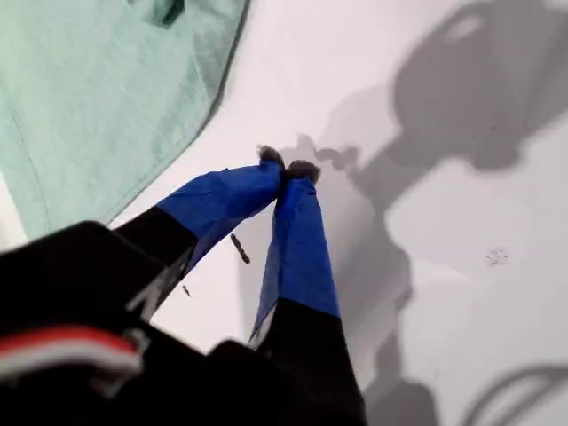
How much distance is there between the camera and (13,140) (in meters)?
0.298

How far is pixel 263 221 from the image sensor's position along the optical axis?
0.678 feet

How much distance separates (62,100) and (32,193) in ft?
0.236

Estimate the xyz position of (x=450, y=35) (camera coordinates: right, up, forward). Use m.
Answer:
(0.058, 0.061, 0.151)

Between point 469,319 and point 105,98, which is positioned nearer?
point 469,319

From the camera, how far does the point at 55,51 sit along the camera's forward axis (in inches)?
10.34

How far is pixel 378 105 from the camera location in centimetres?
16.6

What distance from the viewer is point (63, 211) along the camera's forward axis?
28.0 cm

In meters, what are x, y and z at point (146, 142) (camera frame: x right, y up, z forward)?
(-0.072, 0.038, 0.235)

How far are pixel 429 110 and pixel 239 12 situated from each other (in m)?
0.095

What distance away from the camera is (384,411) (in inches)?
7.26

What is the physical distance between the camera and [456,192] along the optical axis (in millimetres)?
155

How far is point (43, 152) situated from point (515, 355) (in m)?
0.282

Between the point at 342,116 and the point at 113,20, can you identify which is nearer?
the point at 342,116

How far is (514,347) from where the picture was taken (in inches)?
6.01

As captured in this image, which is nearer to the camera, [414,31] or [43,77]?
[414,31]

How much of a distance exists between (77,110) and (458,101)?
0.213m

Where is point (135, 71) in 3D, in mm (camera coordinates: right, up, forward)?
(-77, 75, 231)

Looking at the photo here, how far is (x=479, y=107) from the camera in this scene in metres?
0.148

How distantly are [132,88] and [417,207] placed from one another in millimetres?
162

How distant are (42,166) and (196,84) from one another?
14.1 cm
